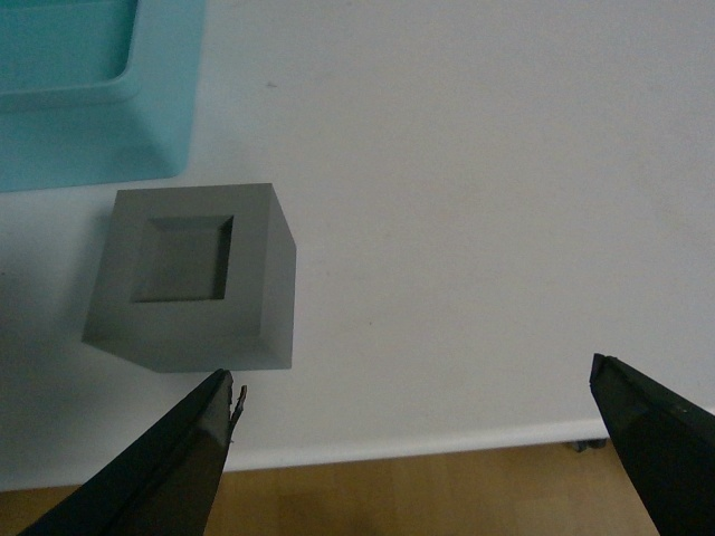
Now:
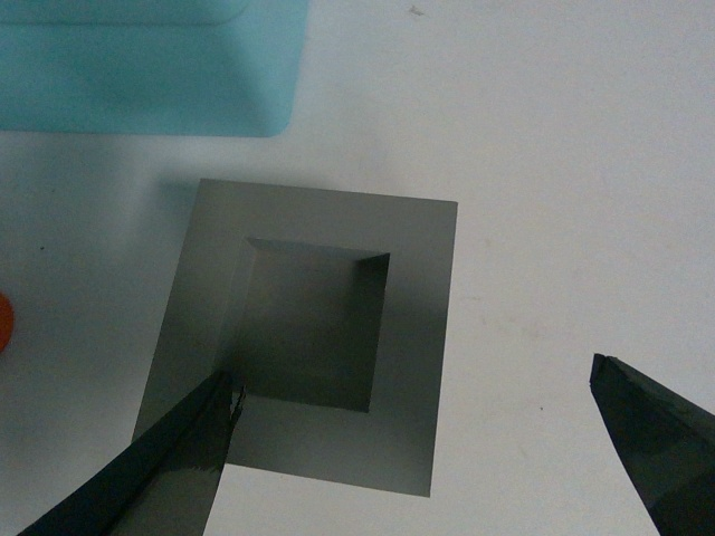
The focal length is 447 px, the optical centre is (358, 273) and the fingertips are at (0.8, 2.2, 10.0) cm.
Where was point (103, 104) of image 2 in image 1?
[45, 167]
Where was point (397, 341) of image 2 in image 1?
[239, 259]
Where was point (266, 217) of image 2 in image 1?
[159, 206]
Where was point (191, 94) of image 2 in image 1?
[110, 151]
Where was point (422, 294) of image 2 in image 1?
[253, 233]
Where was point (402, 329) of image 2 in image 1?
[242, 253]
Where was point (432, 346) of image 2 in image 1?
[258, 259]
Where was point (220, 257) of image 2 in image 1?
[132, 232]
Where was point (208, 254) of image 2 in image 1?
[124, 231]
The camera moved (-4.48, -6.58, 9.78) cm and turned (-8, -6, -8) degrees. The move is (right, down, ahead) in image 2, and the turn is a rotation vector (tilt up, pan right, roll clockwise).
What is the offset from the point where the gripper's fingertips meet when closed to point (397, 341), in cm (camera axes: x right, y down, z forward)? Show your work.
In image 1: (239, 259)
Lens distortion: small
Corrected for the turn = (239, 259) rotated by (8, 6, 8) degrees = (294, 184)
Shift in y = 184 - 341 = -157 px
Pixels from centre = 184 - 273 = -89 px
Depth = (focal length * move down - pixels from centre * move ahead) / shift = (447 * (-6.58) - (-89) * 9.78) / (-157) = (-2941.26 - (-870.42)) / (-157) = -2070.84 / (-157) = 13.2 cm
Right of the camera = (x - centre x) * depth / focal length = (397 - 358) * 13.2 / 447 = 1.2 cm
Down from the camera = (y - centre y) * depth / focal length = (341 - 273) * 13.2 / 447 = 2.0 cm
From the fingertips = (right, down, depth) - fingertips = (1.2, 2.0, 13.2) - (0.8, 2.2, 10.0) = (0.4, -0.2, 3.2) cm
If I closed now, would that point be between the fingertips? no
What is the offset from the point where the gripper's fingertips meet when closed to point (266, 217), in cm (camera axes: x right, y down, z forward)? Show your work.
In image 1: (159, 206)
Lens distortion: small
Corrected for the turn = (159, 206) rotated by (8, 6, 8) degrees = (222, 120)
Shift in y = 120 - 217 = -97 px
Pixels from centre = 120 - 273 = -153 px
Depth = (focal length * move down - pixels from centre * move ahead) / shift = (447 * (-6.58) - (-153) * 9.78) / (-97) = (-2941.26 - (-1496.34)) / (-97) = -1444.92 / (-97) = 14.9 cm
Right of the camera = (x - centre x) * depth / focal length = (266 - 358) * 14.9 / 447 = -3.1 cm
Down from the camera = (y - centre y) * depth / focal length = (217 - 273) * 14.9 / 447 = -1.9 cm
From the fingertips = (right, down, depth) - fingertips = (-3.1, -1.9, 14.9) - (0.8, 2.2, 10.0) = (-3.9, -4.1, 4.9) cm
If I closed now, would that point be between the fingertips? no
